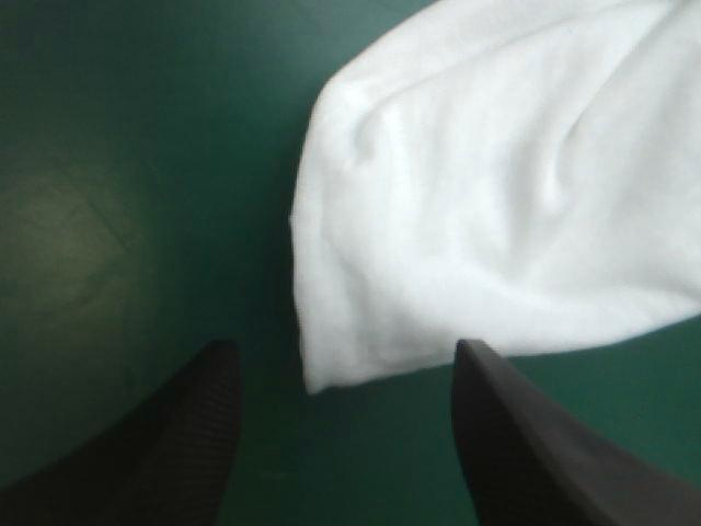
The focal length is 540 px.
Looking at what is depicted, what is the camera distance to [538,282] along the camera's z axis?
6.12 inches

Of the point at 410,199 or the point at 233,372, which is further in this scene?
the point at 410,199

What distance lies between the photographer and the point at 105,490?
6.5 centimetres

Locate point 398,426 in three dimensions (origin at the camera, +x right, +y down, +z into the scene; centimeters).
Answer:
(1.5, 5.7, 16.2)

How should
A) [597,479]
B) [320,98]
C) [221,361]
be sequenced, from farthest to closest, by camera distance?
[320,98], [221,361], [597,479]

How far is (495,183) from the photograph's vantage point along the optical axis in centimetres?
14.7

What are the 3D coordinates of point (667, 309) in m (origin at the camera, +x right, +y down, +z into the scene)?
(0.094, 0.021, 0.160)

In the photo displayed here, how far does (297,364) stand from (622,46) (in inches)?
4.79

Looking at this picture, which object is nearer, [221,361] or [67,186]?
[221,361]

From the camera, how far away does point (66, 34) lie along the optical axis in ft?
0.43

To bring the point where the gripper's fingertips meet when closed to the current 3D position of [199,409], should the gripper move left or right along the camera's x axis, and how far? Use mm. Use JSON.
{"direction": "left", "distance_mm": 26}

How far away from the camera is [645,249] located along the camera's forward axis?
0.509 feet

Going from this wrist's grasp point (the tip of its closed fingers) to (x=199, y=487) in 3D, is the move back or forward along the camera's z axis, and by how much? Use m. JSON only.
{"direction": "back", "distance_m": 0.028}

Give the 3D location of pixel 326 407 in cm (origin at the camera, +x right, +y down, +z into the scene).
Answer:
(-0.6, 5.0, 15.8)

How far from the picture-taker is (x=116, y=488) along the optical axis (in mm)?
66

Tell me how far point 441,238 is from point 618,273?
0.176 ft

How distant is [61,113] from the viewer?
13.6cm

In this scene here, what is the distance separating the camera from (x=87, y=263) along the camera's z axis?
0.473ft

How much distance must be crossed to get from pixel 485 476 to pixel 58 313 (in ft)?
0.38

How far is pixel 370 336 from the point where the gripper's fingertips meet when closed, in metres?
0.03

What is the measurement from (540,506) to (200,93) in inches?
4.55

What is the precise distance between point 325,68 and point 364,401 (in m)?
0.09

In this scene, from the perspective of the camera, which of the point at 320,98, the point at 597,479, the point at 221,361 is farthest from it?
the point at 320,98

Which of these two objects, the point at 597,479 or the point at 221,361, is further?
the point at 221,361

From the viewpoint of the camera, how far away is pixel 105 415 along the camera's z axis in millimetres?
153

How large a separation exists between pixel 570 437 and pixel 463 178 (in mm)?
80

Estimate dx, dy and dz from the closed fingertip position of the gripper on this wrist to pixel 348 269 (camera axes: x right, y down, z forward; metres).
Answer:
(-0.001, -0.023, 0.026)
